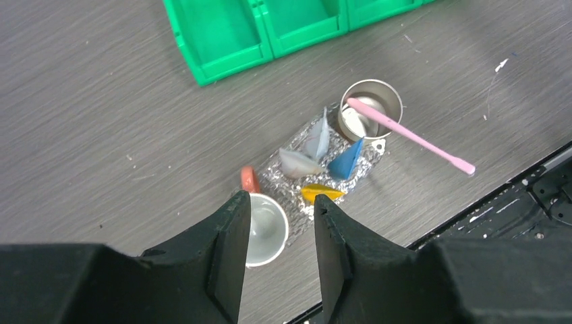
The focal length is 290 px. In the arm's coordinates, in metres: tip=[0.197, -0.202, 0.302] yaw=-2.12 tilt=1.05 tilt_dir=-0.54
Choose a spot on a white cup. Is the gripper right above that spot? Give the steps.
White cup: at (268, 221)
Going straight down, the gripper lands at: (287, 209)
Gap right in the image ≈ -0.025 m
Gap up in the image ≈ -0.014 m
Image right, in the arm's axes = (cos(yaw), sin(yaw)) = (cos(-2.12), sin(-2.12)) = (-0.522, -0.853)
Image up, in the arm's axes = (-sin(yaw), cos(yaw)) = (0.853, -0.522)
Move = gap right * image right + gap up * image up = -0.025 * (-0.522, -0.853) + (-0.014) * (0.853, -0.522) = (0.001, 0.029) m
Target = tip + move = (0.197, -0.202) + (0.001, 0.029) = (0.198, -0.173) m
Length of the move = sqrt(0.001^2 + 0.029^2) = 0.029 m
Lined up (within 0.02 m)? 0.029 >= 0.02, so no
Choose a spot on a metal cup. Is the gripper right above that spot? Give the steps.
Metal cup: at (372, 91)
Going straight down, the gripper lands at: (287, 209)
Gap right in the image ≈ 0.116 m
Gap up in the image ≈ 0.157 m
Image right, in the arm's axes = (cos(yaw), sin(yaw)) = (cos(-2.12), sin(-2.12)) = (-0.522, -0.853)
Image up, in the arm's axes = (-sin(yaw), cos(yaw)) = (0.853, -0.522)
Move = gap right * image right + gap up * image up = 0.116 * (-0.522, -0.853) + 0.157 * (0.853, -0.522) = (0.073, -0.181) m
Target = tip + move = (0.197, -0.202) + (0.073, -0.181) = (0.270, -0.383) m
Length of the move = sqrt(0.073^2 + (-0.181)^2) = 0.195 m
Lined up (within 0.02 m)? 0.195 >= 0.02, so no
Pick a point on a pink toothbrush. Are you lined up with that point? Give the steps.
Pink toothbrush: at (362, 108)
Going straight down, the gripper lands at: (287, 209)
Gap right in the image ≈ 0.099 m
Gap up in the image ≈ 0.130 m
Image right, in the arm's axes = (cos(yaw), sin(yaw)) = (cos(-2.12), sin(-2.12)) = (-0.522, -0.853)
Image up, in the arm's axes = (-sin(yaw), cos(yaw)) = (0.853, -0.522)
Move = gap right * image right + gap up * image up = 0.099 * (-0.522, -0.853) + 0.130 * (0.853, -0.522) = (0.059, -0.152) m
Target = tip + move = (0.197, -0.202) + (0.059, -0.152) = (0.256, -0.354) m
Length of the move = sqrt(0.059^2 + (-0.152)^2) = 0.163 m
Lined up (within 0.02 m)? 0.163 >= 0.02, so no
